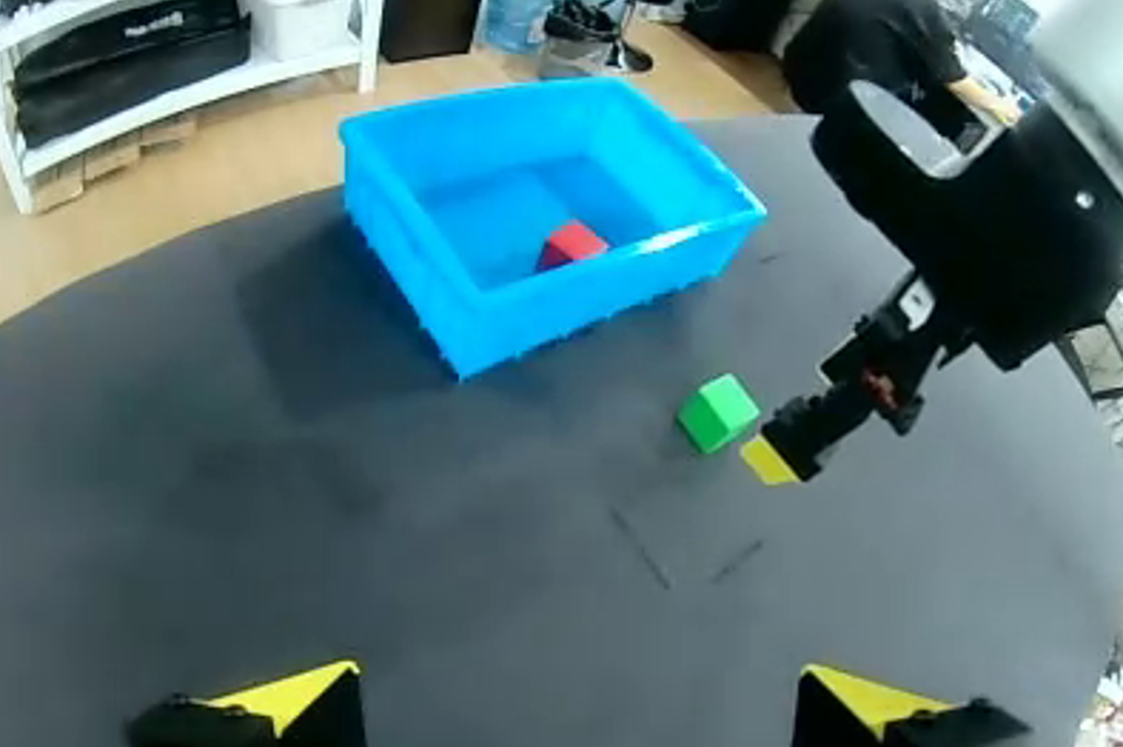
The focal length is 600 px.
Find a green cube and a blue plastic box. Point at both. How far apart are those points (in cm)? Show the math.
Green cube: at (716, 411), depth ≈ 32.2 cm
Blue plastic box: at (466, 183), depth ≈ 38.2 cm
Difference in the image plane ≈ 22.5 cm
Depth difference = 38.2 − 32.2 = 6.0 cm
Straight-line distance = √(difference in the image plane² + depth difference²) = √(22.5² + 6.0²) = 23.3 cm
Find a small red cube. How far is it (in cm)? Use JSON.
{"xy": [571, 243], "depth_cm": 34.4}
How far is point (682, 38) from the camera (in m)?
2.294
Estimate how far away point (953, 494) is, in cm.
39.8
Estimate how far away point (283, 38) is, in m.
1.201
